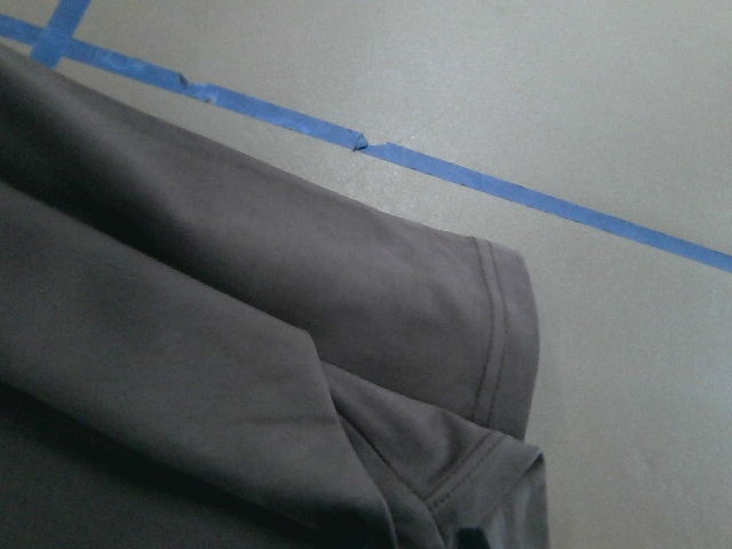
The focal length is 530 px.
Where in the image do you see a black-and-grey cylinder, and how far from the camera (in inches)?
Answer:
Not found.
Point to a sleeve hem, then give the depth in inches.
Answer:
(496, 345), 8 inches
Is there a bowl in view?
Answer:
No.
